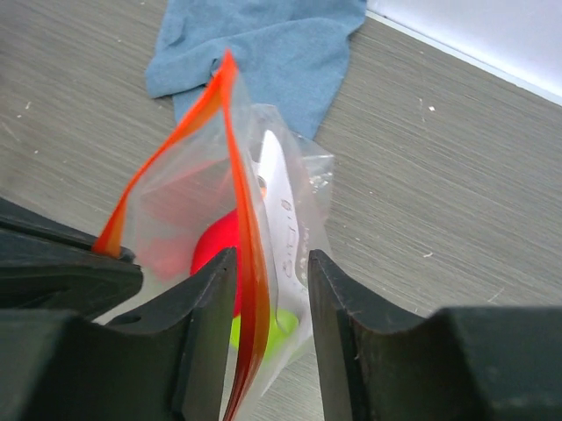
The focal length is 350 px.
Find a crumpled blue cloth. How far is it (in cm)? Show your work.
Pixel: (264, 45)
Endpoints: (156, 45), (346, 70)
Apparent span = √((346 - 156)² + (70 - 45)²) = 192 px
Physical span ≈ 26.0 cm
Distance = focal length × physical span / apparent span = 350 × 26.0 / 192 = 47.4 cm
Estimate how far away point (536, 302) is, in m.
0.410
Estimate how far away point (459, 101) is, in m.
0.487
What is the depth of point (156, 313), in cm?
7.9
